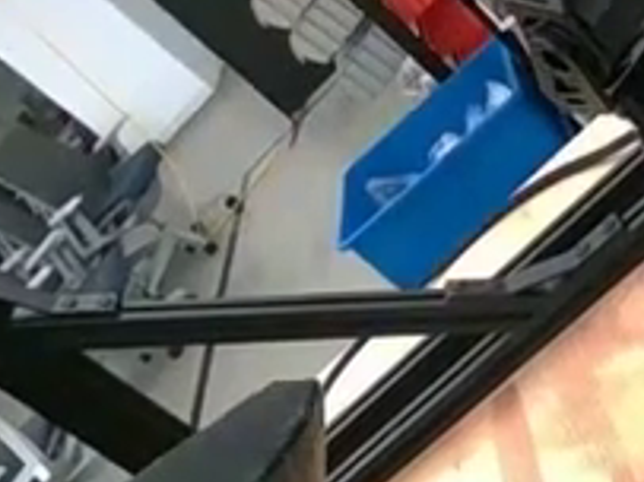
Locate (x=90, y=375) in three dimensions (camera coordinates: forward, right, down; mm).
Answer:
(607, -132, 78)

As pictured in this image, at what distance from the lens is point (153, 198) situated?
16.426 feet

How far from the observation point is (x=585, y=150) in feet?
2.292

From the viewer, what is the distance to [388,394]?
66.1 centimetres

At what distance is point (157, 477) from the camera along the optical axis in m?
0.079

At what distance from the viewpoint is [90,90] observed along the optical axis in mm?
5052

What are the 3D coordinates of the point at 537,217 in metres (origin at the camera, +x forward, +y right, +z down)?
(0.702, 0.150, -0.016)

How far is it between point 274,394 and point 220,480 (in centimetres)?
2.1

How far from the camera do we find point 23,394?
1.975ft

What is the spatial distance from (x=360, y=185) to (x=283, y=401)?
2.560m

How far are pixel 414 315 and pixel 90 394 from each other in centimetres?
19.3

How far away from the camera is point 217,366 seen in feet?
11.584

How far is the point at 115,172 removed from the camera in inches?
198.81

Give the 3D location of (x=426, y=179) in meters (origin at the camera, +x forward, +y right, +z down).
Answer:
(2.314, 0.240, -0.139)

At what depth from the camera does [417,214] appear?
232.9 cm
